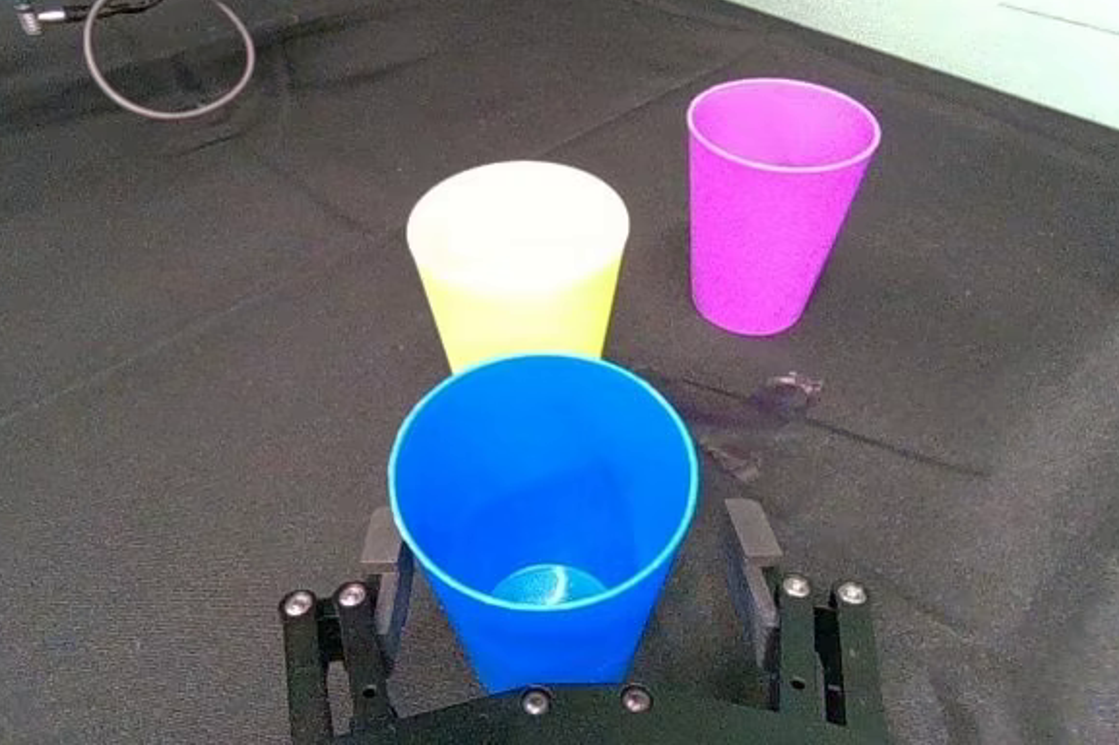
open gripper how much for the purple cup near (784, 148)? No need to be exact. roughly 52 mm
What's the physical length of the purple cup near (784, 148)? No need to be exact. Roughly 93 mm.
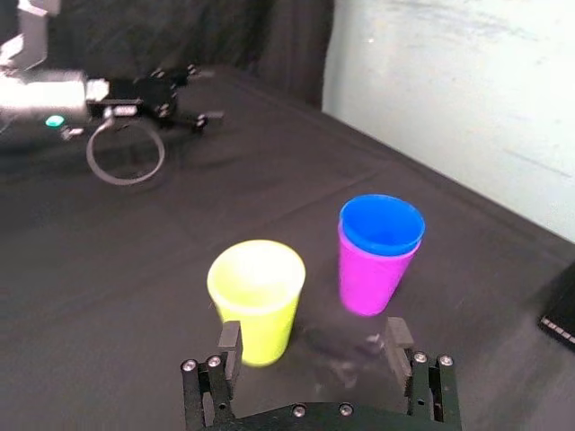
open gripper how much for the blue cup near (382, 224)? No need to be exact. roughly 64 mm
